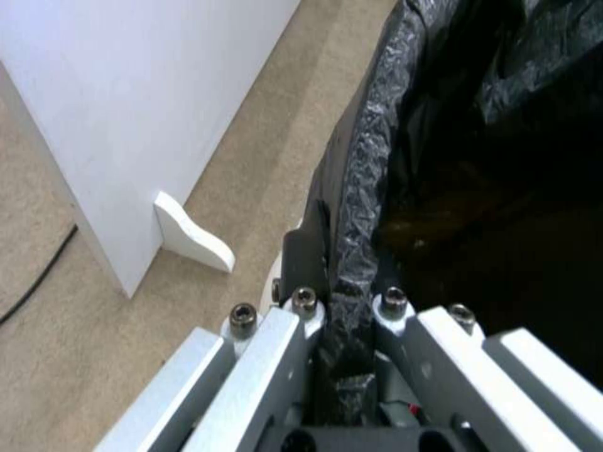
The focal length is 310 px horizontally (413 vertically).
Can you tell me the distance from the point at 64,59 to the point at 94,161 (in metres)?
0.096

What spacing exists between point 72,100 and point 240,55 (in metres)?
0.464

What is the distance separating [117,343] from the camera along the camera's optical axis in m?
0.511

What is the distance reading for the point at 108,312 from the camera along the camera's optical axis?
53.2cm

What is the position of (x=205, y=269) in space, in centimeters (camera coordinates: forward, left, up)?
(59.0, 18.3, -6.3)

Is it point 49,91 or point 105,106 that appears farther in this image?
point 105,106

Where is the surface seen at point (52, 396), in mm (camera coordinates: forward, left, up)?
(465, 379, -196)

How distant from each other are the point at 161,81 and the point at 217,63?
18.6 centimetres

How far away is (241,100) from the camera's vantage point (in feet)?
2.614

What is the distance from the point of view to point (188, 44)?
0.516m

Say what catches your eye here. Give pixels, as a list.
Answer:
- trash bin (364,188)

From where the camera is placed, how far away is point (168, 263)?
58.8cm

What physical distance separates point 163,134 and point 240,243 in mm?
212

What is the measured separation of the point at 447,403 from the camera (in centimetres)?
7.2

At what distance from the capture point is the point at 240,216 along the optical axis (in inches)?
25.89

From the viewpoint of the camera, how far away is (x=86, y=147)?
0.363 meters

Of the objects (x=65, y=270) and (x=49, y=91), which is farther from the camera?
(x=65, y=270)

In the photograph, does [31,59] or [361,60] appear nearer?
[31,59]
